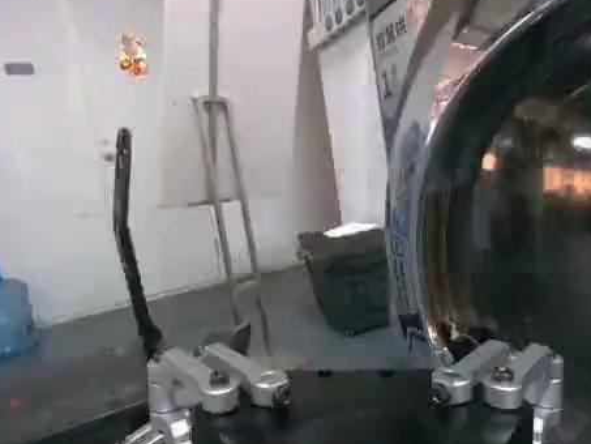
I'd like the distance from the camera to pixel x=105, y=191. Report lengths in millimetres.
Somewhere near 3140 millimetres.
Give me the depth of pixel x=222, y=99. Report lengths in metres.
1.552 metres.
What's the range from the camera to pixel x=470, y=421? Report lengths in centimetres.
The depth is 11.7 centimetres.
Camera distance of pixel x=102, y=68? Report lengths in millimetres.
Roughly 3092 millimetres from the viewpoint.
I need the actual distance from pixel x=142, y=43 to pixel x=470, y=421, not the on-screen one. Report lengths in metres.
Around 3.530 metres, point to point.
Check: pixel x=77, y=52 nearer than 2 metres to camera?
Nope
